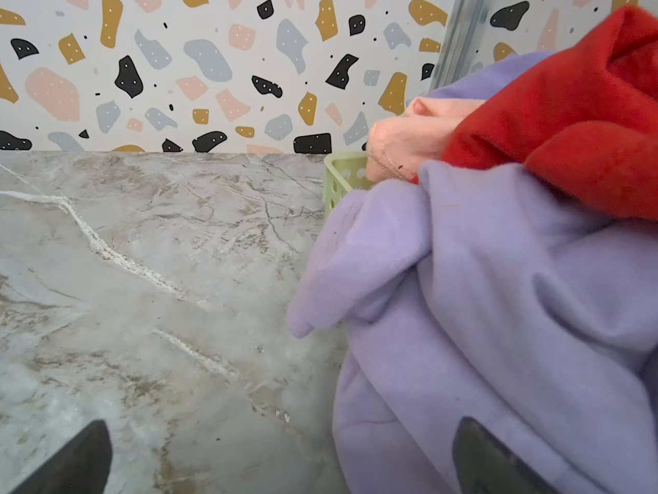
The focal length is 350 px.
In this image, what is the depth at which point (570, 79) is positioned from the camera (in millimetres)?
138

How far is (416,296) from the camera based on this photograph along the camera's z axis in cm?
14.0

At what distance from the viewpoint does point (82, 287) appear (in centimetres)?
24.1

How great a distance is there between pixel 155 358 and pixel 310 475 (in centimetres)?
11.3

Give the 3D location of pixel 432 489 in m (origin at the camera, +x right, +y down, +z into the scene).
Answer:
(0.037, 0.084, 0.137)

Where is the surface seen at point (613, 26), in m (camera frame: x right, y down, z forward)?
(0.095, -0.071, 0.131)

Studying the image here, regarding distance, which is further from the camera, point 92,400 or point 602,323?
point 92,400

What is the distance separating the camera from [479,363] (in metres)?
0.116

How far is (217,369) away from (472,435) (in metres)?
0.163

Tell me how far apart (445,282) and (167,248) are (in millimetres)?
248

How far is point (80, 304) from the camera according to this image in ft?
0.752

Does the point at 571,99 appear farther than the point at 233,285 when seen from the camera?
No

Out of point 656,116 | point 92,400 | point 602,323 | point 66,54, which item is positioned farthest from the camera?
point 66,54

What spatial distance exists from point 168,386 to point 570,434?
18.9 centimetres

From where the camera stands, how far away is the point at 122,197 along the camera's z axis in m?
0.336

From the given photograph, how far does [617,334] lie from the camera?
0.338ft

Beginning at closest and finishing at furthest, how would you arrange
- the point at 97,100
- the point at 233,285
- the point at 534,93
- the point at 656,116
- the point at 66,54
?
the point at 656,116
the point at 534,93
the point at 233,285
the point at 66,54
the point at 97,100

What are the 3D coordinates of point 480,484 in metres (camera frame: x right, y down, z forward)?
(0.035, 0.053, 0.090)

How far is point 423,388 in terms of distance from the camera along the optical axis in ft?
0.431

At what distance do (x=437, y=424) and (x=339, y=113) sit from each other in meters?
0.427

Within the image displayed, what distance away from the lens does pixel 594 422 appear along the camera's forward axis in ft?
0.348

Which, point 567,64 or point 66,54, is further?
point 66,54

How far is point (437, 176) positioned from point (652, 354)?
0.076 m
